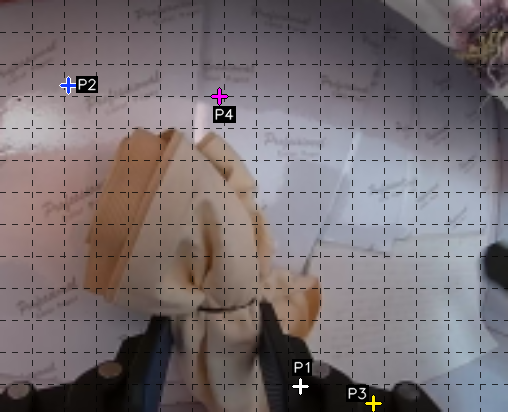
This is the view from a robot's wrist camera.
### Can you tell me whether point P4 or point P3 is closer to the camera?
point P3

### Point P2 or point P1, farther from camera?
point P2

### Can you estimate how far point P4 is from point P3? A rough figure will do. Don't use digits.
one hundred forty-one millimetres

